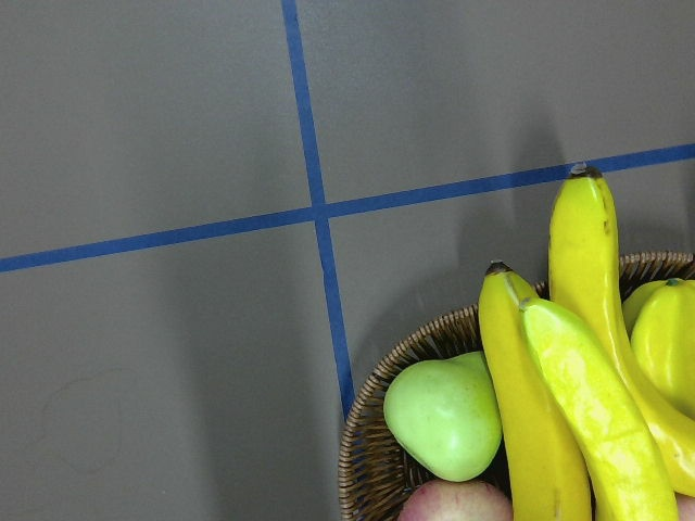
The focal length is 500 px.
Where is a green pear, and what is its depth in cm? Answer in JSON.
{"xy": [440, 404], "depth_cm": 28.0}
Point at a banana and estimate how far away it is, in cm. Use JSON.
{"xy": [548, 478], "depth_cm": 25.9}
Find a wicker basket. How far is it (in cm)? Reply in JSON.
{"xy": [377, 474], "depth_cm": 33.3}
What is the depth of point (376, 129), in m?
0.357
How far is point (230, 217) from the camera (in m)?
0.364
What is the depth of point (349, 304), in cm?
35.9
